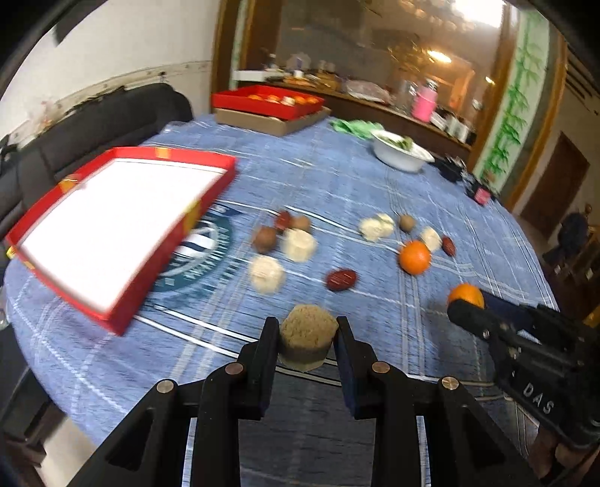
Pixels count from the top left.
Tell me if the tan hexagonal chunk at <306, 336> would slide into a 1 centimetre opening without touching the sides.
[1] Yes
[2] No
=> 2
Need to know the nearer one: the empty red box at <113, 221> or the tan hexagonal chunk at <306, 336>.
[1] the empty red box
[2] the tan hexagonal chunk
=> 2
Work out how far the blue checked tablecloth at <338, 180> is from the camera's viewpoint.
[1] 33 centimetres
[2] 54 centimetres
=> 1
